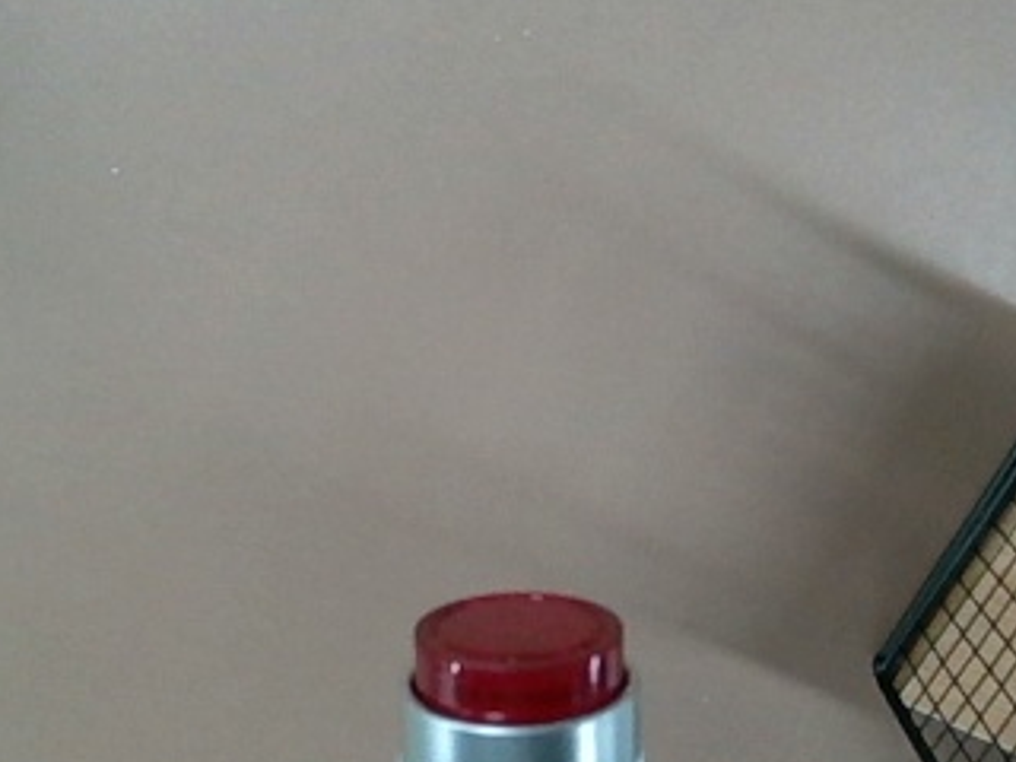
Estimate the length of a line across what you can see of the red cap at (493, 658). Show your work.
Actual size ≈ 2.3 cm
Edges: (417, 658), (623, 658)
Apparent size = 623 - 417 = 206 px
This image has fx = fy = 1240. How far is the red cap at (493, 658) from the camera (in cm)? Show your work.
Depth = focal length × actual size / apparent size = 1240 × 2.3 / 206 = 13.8 cm
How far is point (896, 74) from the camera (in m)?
0.428
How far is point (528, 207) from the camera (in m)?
0.435
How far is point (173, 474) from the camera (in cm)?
45.8
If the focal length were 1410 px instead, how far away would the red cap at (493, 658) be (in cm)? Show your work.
Depth = focal length × actual size / apparent size = 1410 × 2.3 / 206 = 15.7 cm
